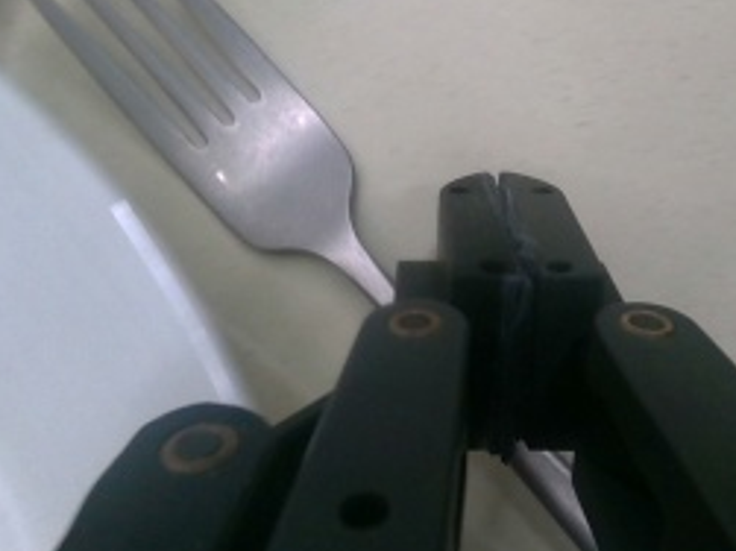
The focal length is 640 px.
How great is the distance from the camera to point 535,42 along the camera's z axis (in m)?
0.108

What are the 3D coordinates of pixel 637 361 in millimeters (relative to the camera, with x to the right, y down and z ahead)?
(31, 10, 69)

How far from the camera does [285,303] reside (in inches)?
4.28

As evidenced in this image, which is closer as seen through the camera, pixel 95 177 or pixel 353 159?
pixel 95 177

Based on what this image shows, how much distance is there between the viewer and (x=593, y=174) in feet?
0.352

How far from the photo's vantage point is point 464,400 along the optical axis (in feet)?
0.234

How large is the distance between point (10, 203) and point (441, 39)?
0.070 m

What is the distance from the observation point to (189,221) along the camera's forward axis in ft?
0.365

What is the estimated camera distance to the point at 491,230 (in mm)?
89

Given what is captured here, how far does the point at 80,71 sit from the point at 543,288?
8.6cm

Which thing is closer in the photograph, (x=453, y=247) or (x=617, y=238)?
(x=453, y=247)

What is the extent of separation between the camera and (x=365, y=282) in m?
0.108

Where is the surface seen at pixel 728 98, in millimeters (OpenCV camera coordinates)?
(64, -32, 106)

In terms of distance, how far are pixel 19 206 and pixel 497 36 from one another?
0.253 feet

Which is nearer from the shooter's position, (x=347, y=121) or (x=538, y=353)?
(x=538, y=353)

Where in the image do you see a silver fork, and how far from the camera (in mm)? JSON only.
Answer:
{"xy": [227, 127], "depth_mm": 110}

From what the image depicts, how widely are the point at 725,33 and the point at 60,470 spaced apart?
125 mm

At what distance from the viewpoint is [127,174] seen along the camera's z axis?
0.368ft
